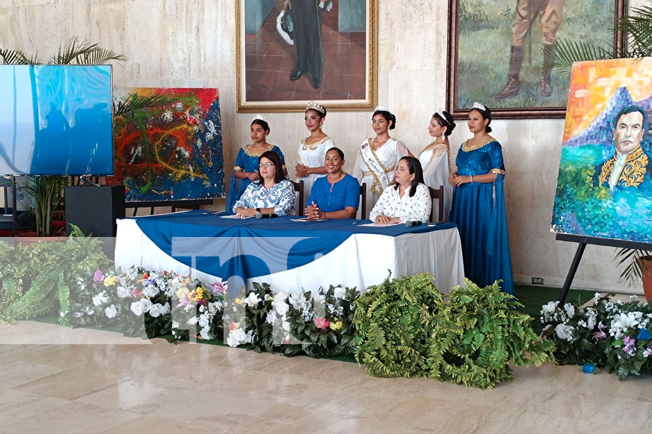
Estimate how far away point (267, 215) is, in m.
5.71
